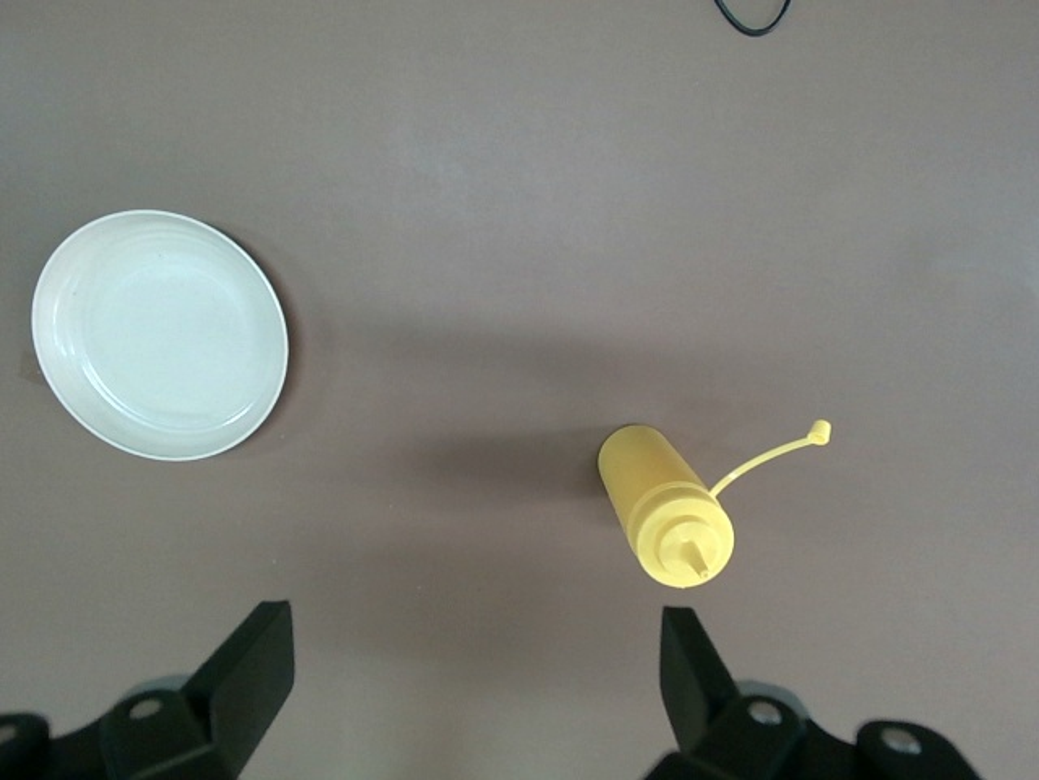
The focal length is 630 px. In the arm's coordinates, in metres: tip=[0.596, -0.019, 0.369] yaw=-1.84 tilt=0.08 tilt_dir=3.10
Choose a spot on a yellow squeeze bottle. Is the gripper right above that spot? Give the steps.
Yellow squeeze bottle: at (676, 524)
Spot straight below the gripper: (498, 379)
Error right in the picture ≈ 0.109 m
Error up in the picture ≈ -0.063 m
Picture right, in the arm's axes = (cos(yaw), sin(yaw)) = (cos(-1.84), sin(-1.84)) = (-0.266, -0.964)
Picture up, in the arm's axes = (-sin(yaw), cos(yaw)) = (0.964, -0.266)
Move = error right · picture right + error up · picture up = 0.109 · (-0.266, -0.964) + (-0.063) · (0.964, -0.266) = (-0.090, -0.088) m
Goal = tip + move = (0.596, -0.019) + (-0.090, -0.088) = (0.506, -0.107) m
Distance to move = √((-0.090)² + (-0.088)²) = 0.126 m
Lined up (within 0.02 m)? 0.126 ≥ 0.02, so no
